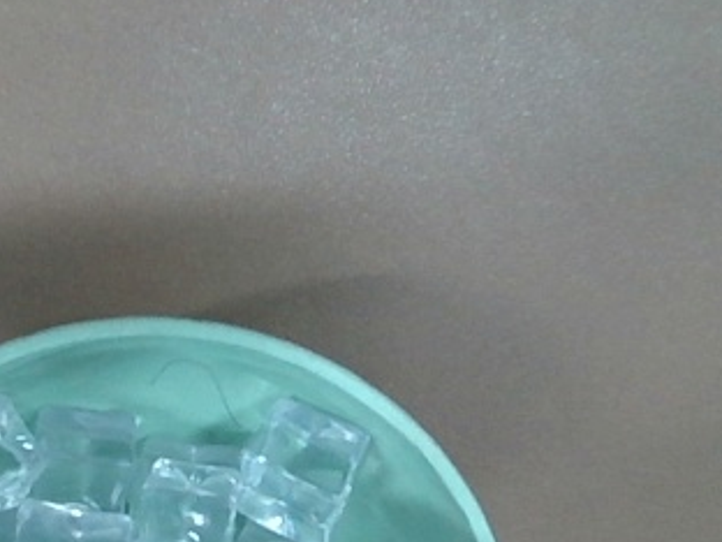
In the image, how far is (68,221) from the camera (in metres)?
0.20

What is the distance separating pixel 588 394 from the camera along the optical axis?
0.725ft

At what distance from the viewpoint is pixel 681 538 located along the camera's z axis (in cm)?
22.9

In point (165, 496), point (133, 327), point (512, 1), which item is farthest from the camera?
point (512, 1)

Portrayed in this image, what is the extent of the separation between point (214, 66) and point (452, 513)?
0.11m

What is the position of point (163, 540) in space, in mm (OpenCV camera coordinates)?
(-42, 58, 184)

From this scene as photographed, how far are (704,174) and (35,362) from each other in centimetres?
15.4

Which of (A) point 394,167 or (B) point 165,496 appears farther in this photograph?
(A) point 394,167

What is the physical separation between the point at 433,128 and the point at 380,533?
3.57 inches

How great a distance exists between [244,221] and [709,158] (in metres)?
0.11

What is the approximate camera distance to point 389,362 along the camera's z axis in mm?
213

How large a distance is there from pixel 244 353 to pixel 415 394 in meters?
0.06

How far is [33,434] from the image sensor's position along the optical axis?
180 millimetres

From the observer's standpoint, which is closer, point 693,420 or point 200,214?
point 200,214

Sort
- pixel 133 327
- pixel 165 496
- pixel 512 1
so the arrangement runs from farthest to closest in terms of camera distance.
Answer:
pixel 512 1 → pixel 165 496 → pixel 133 327

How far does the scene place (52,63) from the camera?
0.633ft

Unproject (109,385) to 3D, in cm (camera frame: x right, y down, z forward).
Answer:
(-5.5, 2.5, 19.0)

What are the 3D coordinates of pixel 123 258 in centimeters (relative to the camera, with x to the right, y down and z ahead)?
(-5.4, -0.3, 20.0)

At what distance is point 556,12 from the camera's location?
0.21 meters

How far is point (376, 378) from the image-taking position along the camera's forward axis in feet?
0.70

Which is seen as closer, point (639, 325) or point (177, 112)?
point (177, 112)

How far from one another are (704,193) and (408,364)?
0.08 meters

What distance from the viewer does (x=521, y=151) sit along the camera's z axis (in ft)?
0.69
